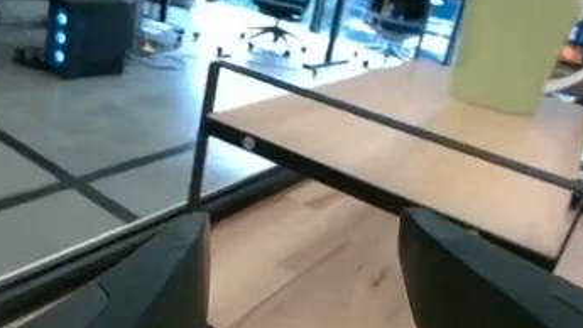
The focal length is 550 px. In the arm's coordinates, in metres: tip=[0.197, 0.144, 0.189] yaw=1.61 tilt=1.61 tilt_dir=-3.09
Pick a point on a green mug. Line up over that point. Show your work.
Green mug: pixel (526, 7)
Where the gripper would land: below the image
Error right in the image ≈ 0.203 m
Error up in the image ≈ 0.359 m
Image right, in the arm's axes = (cos(yaw), sin(yaw)) = (cos(1.61), sin(1.61)) = (-0.039, 0.999)
Image up, in the arm's axes = (-sin(yaw), cos(yaw)) = (-0.999, -0.039)
Move = error right · image right + error up · image up = 0.203 · (-0.039, 0.999) + 0.359 · (-0.999, -0.039) = (-0.367, 0.189) m
New position = tip + move = (0.197, 0.144) + (-0.367, 0.189) = (-0.170, 0.333) m
Length of the move = √((-0.367)² + 0.189²) = 0.413 m
Lined up already (within 0.02 m)? 0.413 ≥ 0.02, so no
